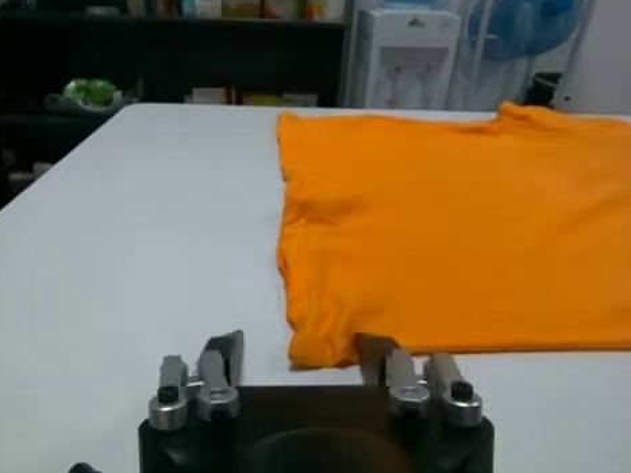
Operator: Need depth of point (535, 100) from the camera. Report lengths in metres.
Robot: 1.893 m
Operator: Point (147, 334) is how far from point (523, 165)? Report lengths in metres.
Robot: 0.415 m
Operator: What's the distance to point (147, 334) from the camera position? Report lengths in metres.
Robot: 0.229 m
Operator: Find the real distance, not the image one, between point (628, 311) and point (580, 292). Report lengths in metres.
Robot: 0.025 m
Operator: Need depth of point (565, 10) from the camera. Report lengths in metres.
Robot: 1.406 m
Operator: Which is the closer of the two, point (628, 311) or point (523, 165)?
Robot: point (628, 311)
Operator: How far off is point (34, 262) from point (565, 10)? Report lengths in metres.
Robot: 1.618 m
